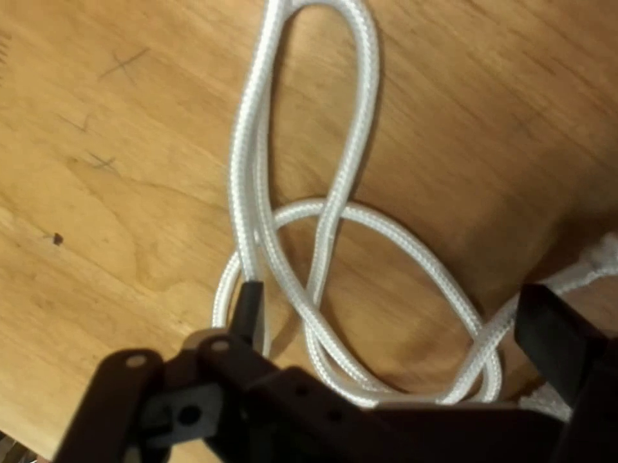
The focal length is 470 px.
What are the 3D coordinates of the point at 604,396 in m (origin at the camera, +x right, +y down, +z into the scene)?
(0.056, 0.031, 0.090)

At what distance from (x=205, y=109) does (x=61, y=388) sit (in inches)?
6.91

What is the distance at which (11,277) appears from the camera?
22.3 centimetres

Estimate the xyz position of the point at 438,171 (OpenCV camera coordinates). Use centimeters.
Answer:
(4.2, -2.0, 15.5)

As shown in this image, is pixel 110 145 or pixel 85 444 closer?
pixel 85 444

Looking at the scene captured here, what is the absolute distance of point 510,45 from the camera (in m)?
0.136

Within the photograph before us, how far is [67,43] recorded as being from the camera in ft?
0.553

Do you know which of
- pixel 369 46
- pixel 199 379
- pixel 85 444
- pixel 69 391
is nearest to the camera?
pixel 85 444

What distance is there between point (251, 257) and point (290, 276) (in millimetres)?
16

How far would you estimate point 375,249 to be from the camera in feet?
0.560

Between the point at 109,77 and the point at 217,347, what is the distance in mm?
113

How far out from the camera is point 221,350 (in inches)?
4.43

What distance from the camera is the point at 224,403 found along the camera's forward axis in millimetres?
111

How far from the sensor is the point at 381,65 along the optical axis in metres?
0.146

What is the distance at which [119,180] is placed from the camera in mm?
186

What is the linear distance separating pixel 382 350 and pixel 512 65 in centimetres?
11.1

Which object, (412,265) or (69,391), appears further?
(69,391)
